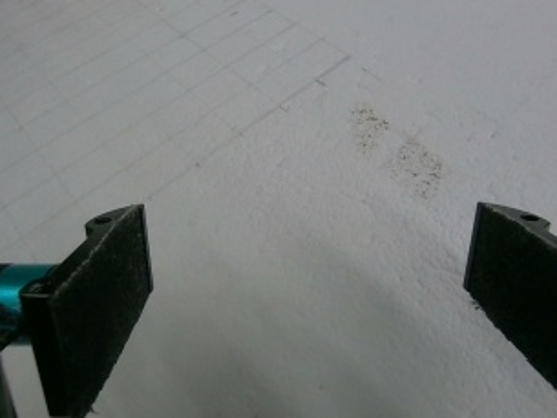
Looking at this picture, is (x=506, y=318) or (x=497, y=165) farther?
(x=497, y=165)

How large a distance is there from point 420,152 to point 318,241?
0.059m

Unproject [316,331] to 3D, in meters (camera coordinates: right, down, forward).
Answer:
(0.012, 0.039, 0.127)

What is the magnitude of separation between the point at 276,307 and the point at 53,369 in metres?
0.080

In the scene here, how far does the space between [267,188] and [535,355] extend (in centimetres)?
10.3

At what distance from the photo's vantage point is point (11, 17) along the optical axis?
9.20 inches

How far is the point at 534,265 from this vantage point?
0.077m

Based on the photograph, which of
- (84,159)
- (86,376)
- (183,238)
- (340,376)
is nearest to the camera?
(86,376)

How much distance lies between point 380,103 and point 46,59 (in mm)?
177

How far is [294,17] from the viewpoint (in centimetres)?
21.5

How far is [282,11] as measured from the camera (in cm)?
21.9

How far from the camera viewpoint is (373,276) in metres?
0.136

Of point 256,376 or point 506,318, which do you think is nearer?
point 506,318

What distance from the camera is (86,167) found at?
16.8 centimetres

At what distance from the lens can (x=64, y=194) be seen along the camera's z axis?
0.526 feet

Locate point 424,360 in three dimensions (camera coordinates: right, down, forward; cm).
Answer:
(4.4, 4.6, 12.1)

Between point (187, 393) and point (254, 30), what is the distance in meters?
0.178

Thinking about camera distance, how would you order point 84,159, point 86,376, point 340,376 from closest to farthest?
1. point 86,376
2. point 340,376
3. point 84,159

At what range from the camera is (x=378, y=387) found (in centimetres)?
11.7

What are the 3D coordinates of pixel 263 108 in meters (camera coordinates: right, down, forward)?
(-0.007, -0.046, 0.180)

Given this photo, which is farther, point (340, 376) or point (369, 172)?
point (369, 172)

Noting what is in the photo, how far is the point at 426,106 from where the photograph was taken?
0.176 meters

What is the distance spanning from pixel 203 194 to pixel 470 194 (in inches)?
4.01
